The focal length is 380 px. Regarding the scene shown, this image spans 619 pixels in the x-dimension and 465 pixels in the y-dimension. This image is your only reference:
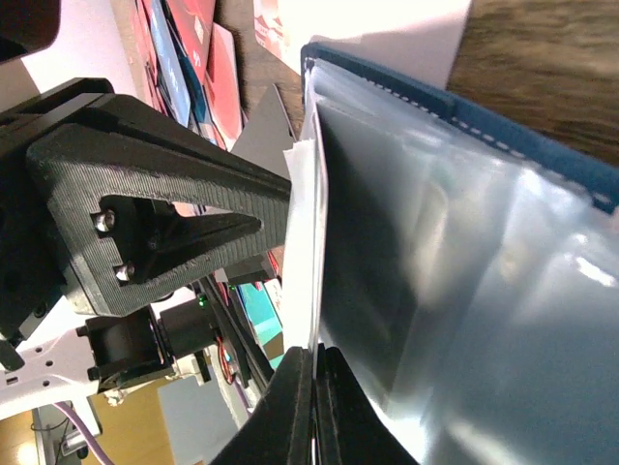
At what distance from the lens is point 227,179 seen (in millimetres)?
118

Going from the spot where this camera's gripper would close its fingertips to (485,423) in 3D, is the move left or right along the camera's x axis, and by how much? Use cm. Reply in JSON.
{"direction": "right", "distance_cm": 3.6}

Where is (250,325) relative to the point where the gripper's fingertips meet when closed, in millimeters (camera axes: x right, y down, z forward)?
(-49, 43, 223)

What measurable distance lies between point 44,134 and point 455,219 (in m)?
0.112

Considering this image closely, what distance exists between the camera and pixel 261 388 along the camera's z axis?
376mm

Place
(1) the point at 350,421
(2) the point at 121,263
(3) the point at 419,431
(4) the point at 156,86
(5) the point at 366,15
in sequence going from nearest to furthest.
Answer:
(1) the point at 350,421
(5) the point at 366,15
(3) the point at 419,431
(2) the point at 121,263
(4) the point at 156,86

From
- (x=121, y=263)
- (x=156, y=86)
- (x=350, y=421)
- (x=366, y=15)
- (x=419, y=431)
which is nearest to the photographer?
(x=350, y=421)

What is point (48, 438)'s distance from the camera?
0.795 m

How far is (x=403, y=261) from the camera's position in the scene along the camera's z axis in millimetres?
90

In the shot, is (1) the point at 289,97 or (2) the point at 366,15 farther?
(1) the point at 289,97

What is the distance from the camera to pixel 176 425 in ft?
11.676

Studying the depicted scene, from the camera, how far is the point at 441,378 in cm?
8.8

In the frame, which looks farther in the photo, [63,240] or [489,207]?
[63,240]

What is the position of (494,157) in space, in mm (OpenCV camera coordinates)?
(31, -12, 62)

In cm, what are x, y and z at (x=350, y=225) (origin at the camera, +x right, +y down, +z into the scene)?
(1.2, -0.2, 10.7)

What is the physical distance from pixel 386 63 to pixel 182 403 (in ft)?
13.685

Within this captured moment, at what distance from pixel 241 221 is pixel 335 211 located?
0.042 metres

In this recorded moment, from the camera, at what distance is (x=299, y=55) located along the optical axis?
11.1 cm

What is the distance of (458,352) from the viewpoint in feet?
0.263

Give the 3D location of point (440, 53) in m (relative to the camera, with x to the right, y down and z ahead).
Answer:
(0.024, -0.032, 0.067)

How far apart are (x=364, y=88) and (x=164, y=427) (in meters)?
4.114

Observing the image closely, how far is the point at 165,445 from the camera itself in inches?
134.57

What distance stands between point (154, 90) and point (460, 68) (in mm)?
322

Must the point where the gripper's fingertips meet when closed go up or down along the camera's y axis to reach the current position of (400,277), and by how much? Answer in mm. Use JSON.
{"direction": "up", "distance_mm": 23}

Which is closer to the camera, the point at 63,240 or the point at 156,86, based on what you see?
the point at 63,240

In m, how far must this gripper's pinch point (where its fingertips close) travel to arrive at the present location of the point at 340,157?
0.055
